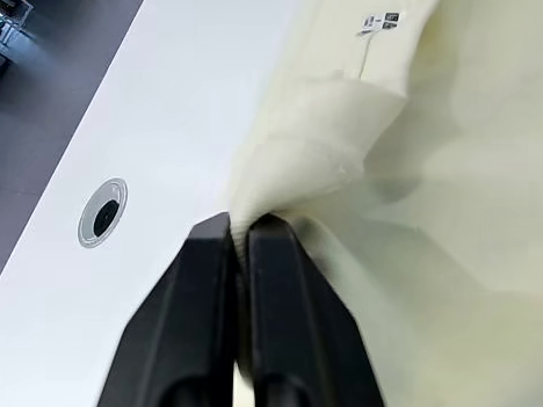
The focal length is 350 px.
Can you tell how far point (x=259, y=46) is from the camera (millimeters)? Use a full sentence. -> Seen from the camera, point (x=259, y=46) lies at a depth of 272 millimeters.
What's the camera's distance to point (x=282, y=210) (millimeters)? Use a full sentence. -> The picture puts point (x=282, y=210) at a depth of 86 millimeters.
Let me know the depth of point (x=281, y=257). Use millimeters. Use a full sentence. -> From where the picture was taken, point (x=281, y=257) is about 68 millimeters away.
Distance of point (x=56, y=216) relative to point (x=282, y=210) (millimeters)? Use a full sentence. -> A straight line from point (x=282, y=210) to point (x=56, y=216) would be 324 millimeters long.
